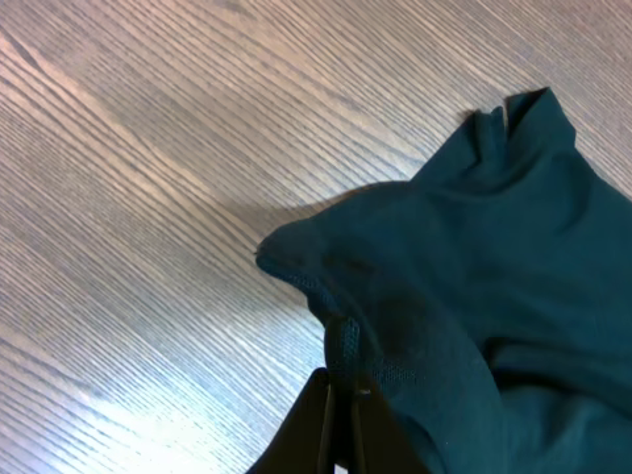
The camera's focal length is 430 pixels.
Let me know the depth of pixel x=154, y=91. A rough figure will do. Write numbers in words.
thirty-two centimetres
what's the real distance pixel x=595, y=395 to pixel x=154, y=91
A rough figure will do. Write numbers in words.
forty-one centimetres
Compute the depth of pixel x=616, y=219 in camera coordinates. A rough figure will do. Write numbers in words.
thirty-two centimetres
Less than 20 centimetres from the camera: is that where pixel x=504, y=289 is? Return a boolean.
false
Find the distance between pixel x=412, y=58 and the camera. A rough figure will do. Write numbers in words.
thirty-two centimetres
Depth of pixel x=595, y=395 from the viewer? A rough figure will do. Write numbers in words.
thirty-three centimetres
Length of the straight line joining pixel x=616, y=219 and pixel x=528, y=92? A rough figure will do. Write numbers in words.
twelve centimetres
Depth of pixel x=95, y=349 from the viewer? A rough figure will do. Write numbers in words.
thirty-two centimetres
